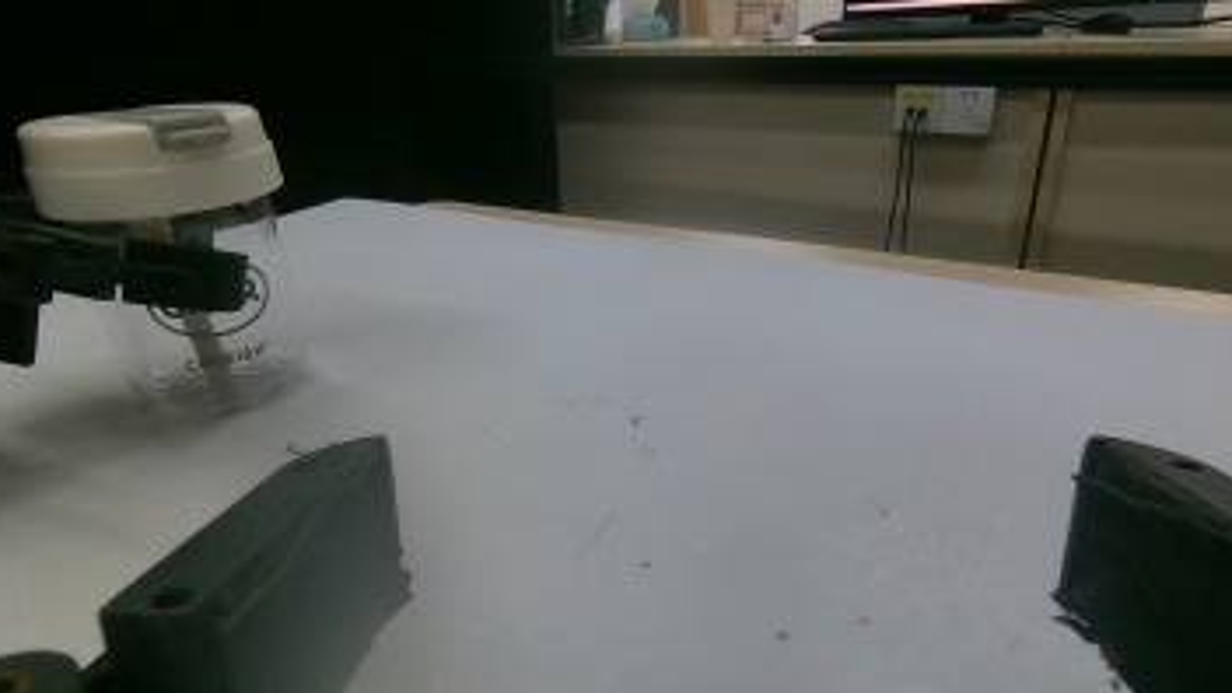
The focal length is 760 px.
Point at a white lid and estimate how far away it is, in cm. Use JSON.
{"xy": [155, 162], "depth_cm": 26.7}
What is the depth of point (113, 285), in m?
0.259
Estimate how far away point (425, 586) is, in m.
0.218
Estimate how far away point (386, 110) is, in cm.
108.7
